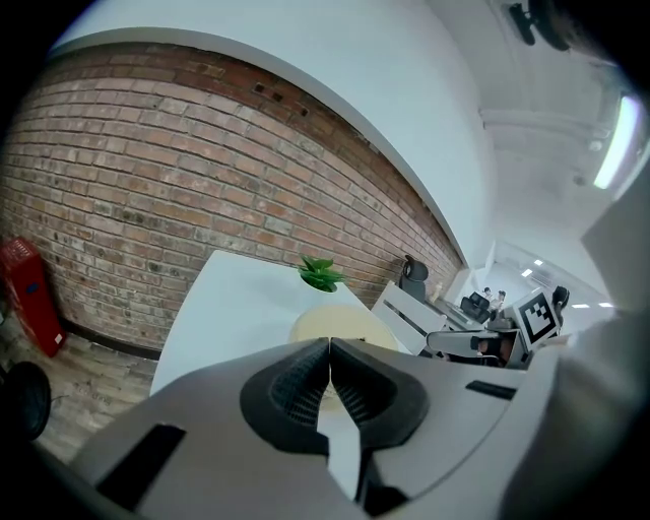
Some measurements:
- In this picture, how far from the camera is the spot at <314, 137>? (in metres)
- around 0.53 metres
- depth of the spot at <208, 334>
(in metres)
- around 0.22 metres
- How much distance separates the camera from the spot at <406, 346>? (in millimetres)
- around 690 millimetres
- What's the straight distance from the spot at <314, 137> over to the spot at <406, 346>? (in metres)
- around 1.08 metres
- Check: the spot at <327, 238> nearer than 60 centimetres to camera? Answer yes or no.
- no
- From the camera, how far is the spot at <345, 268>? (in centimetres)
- around 89 centimetres
